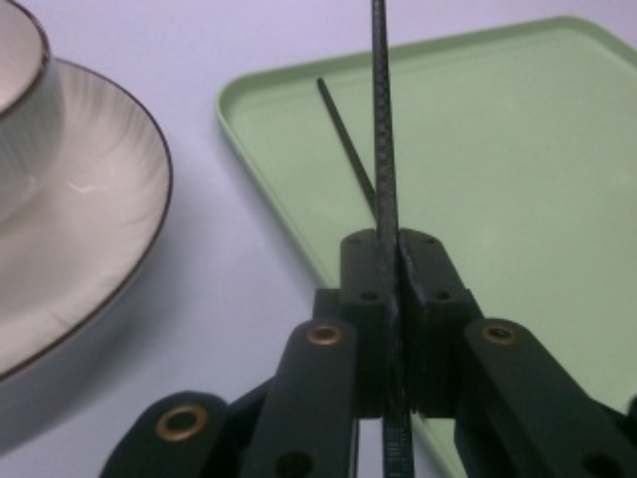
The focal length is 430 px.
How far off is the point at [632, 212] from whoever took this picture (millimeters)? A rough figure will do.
260

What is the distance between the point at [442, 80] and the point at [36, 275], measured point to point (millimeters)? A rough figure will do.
274

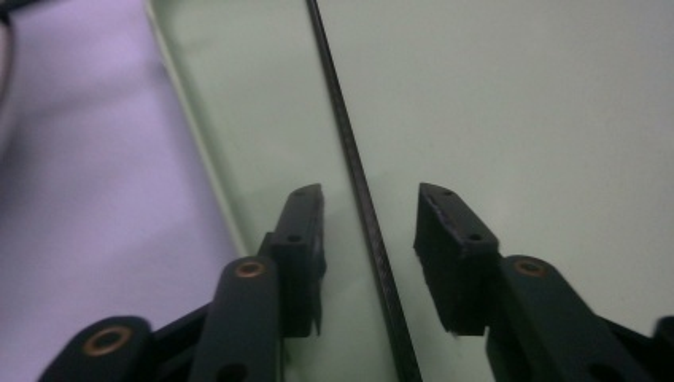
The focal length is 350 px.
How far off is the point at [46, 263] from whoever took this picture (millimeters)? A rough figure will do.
98

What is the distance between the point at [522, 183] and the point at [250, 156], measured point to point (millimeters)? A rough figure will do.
112

